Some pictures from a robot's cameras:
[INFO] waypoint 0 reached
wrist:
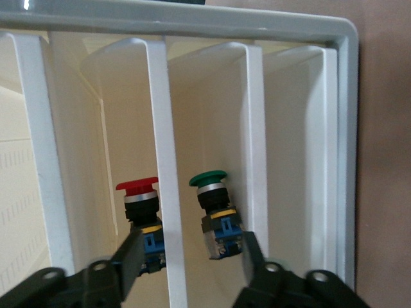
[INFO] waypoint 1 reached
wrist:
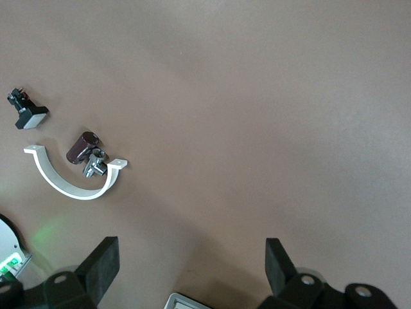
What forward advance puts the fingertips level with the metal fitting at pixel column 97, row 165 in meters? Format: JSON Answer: {"answer_m": 0.284}
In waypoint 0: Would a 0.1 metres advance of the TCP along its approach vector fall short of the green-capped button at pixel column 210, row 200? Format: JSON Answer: {"answer": false}
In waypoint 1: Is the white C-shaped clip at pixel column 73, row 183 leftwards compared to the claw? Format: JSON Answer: {"answer": true}
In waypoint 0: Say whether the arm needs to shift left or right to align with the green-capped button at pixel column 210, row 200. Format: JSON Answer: {"answer": "right"}
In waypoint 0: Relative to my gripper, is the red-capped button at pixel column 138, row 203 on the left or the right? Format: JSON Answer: {"answer": "left"}
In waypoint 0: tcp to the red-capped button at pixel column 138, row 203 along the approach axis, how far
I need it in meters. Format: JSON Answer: {"answer_m": 0.050}
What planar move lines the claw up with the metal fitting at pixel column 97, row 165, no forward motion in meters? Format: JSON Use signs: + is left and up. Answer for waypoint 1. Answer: {"left_m": 0.188, "up_m": 0.023}
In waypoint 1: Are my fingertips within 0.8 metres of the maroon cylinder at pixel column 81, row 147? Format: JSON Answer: {"answer": true}
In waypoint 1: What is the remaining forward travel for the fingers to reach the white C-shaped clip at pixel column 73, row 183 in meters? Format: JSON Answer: {"answer_m": 0.329}
